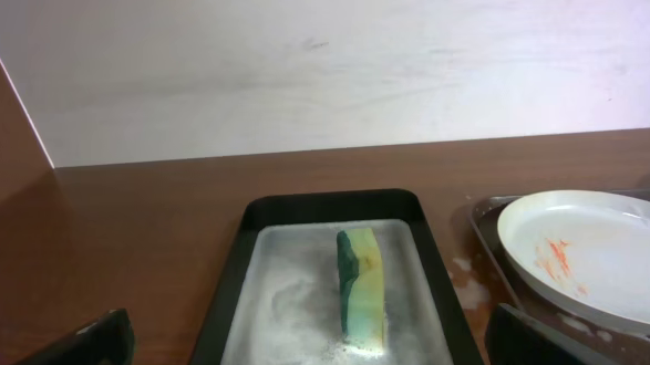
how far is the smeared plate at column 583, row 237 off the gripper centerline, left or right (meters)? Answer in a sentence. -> My estimate is 0.272 m right.
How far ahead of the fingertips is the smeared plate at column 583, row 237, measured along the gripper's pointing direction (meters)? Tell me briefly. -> About 0.233 m, forward only.
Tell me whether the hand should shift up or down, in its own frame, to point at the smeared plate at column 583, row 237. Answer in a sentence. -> Move the gripper down.
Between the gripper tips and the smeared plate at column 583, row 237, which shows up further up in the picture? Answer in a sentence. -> The smeared plate at column 583, row 237 is further up in the picture.
